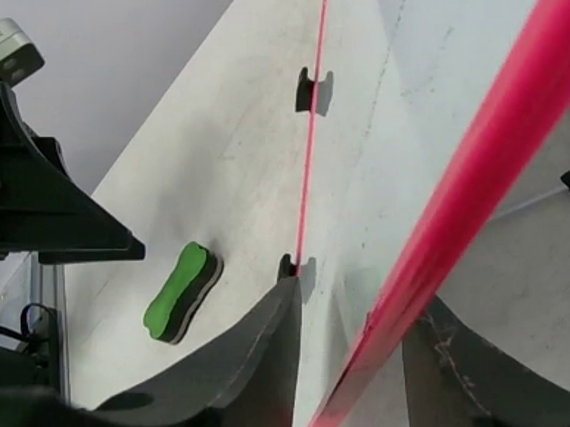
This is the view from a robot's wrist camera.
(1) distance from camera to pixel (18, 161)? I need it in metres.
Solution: 0.366
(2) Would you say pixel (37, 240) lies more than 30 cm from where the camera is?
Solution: Yes.
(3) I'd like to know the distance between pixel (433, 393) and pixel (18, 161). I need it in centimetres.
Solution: 33.2
